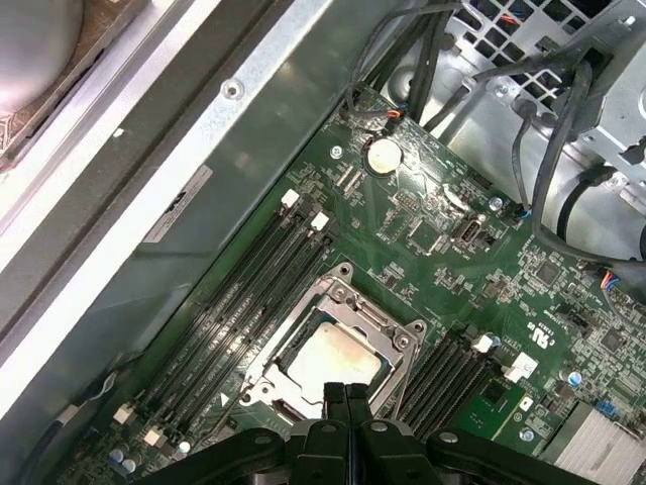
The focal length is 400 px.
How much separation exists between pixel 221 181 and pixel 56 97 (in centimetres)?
17.8

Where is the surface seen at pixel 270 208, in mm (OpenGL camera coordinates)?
(-29, 22, -234)

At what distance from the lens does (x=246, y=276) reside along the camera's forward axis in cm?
23.1

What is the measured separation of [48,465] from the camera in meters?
0.21

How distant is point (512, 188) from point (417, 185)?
0.07 meters

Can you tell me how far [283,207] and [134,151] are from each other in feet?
0.46

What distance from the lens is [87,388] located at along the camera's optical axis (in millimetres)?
195

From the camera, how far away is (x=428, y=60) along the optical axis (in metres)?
0.25

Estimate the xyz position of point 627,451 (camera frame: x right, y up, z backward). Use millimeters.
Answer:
(181, -120, -234)

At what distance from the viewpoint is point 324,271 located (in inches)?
9.27

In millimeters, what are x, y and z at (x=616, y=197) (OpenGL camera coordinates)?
(194, 32, -259)

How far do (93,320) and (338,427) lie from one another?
8.7 cm

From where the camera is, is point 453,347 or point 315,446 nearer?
point 315,446

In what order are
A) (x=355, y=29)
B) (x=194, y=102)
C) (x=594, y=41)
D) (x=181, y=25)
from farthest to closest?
1. (x=181, y=25)
2. (x=594, y=41)
3. (x=355, y=29)
4. (x=194, y=102)

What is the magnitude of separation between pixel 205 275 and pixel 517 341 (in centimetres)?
19.1

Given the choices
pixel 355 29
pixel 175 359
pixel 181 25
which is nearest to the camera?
pixel 355 29

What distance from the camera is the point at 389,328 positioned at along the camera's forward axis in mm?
234

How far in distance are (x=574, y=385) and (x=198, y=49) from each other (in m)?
0.27

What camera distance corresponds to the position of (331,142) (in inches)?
9.33

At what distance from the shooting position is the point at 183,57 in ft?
0.28

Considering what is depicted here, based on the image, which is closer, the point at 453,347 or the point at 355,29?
the point at 355,29

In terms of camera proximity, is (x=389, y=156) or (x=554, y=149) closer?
(x=554, y=149)

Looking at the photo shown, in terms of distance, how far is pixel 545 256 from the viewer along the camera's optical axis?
0.794ft
